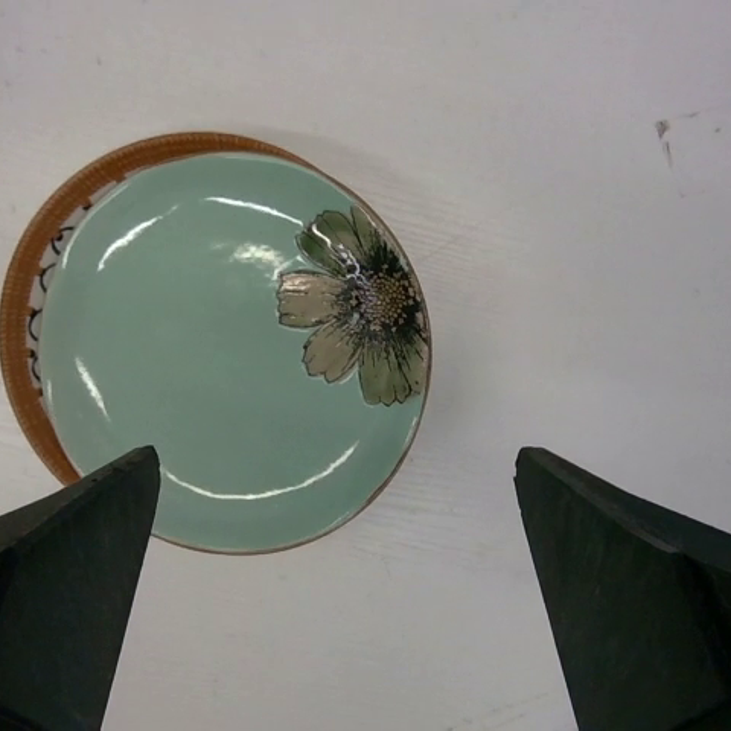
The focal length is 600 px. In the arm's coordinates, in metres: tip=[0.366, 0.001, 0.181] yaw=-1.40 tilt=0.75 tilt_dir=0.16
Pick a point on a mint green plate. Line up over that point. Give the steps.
Mint green plate: at (229, 351)
Where the gripper would land: (336, 391)
Gap right in the image ≈ -0.054 m
Gap up in the image ≈ 0.018 m
Image right, in the arm's axes = (cos(yaw), sin(yaw)) = (cos(-1.40), sin(-1.40)) = (0.170, -0.985)
Image up, in the arm's axes = (-sin(yaw), cos(yaw)) = (0.985, 0.170)
Move = gap right × image right + gap up × image up = -0.054 × (0.170, -0.985) + 0.018 × (0.985, 0.170) = (0.009, 0.056) m
Goal = tip + move = (0.366, 0.001) + (0.009, 0.056) = (0.375, 0.057) m
Length of the move = √(0.009² + 0.056²) = 0.057 m
Lined up before the move (within 0.02 m)? 0.057 ≥ 0.02, so no
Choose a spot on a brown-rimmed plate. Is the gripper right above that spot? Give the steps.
Brown-rimmed plate: at (19, 305)
Where the gripper would land: (336, 391)
Gap right in the image ≈ -0.154 m
Gap up in the image ≈ 0.043 m
Image right, in the arm's axes = (cos(yaw), sin(yaw)) = (cos(-1.40), sin(-1.40)) = (0.170, -0.985)
Image up, in the arm's axes = (-sin(yaw), cos(yaw)) = (0.985, 0.170)
Move = gap right × image right + gap up × image up = -0.154 × (0.170, -0.985) + 0.043 × (0.985, 0.170) = (0.016, 0.159) m
Goal = tip + move = (0.366, 0.001) + (0.016, 0.159) = (0.382, 0.160) m
Length of the move = √(0.016² + 0.159²) = 0.160 m
Lined up (within 0.02 m)? 0.160 ≥ 0.02, so no
